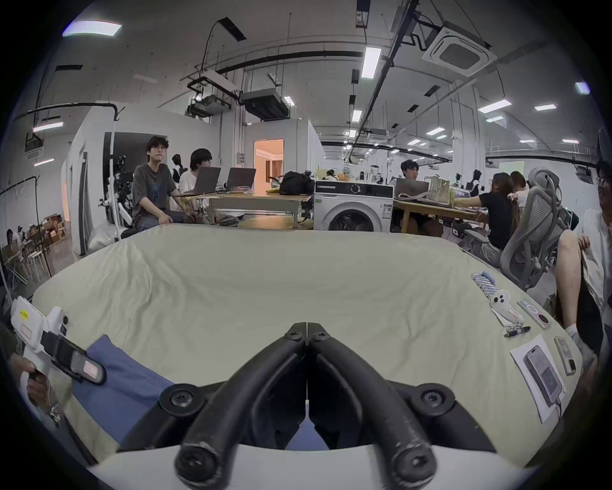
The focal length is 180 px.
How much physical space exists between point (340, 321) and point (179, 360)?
0.301m

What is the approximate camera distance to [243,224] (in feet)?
5.871

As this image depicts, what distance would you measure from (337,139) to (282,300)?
794.4 centimetres

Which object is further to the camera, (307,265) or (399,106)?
(399,106)

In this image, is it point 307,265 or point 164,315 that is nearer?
point 164,315

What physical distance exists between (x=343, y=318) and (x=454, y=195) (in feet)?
4.803

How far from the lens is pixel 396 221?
54.48 inches

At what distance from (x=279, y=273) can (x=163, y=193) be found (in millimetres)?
1626

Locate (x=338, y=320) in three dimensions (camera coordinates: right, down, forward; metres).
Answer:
(0.065, 0.148, 0.333)

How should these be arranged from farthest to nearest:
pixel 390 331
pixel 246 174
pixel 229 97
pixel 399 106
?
pixel 399 106, pixel 229 97, pixel 246 174, pixel 390 331

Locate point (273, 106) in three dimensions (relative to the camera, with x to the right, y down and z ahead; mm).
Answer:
(-950, -4131, 4331)

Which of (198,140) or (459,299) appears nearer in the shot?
(459,299)

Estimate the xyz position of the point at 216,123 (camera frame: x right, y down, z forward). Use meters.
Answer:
(-3.073, -4.178, 4.841)

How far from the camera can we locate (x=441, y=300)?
0.365 metres

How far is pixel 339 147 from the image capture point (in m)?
6.840

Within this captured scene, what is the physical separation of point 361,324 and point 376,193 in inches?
43.84

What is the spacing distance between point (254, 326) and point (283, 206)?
1129 millimetres

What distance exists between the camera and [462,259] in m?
0.622

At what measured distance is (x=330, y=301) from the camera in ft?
1.281

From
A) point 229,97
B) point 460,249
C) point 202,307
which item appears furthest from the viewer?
point 229,97

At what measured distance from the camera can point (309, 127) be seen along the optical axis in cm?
551.5

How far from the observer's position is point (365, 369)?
6.2 cm

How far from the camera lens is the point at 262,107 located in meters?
4.290
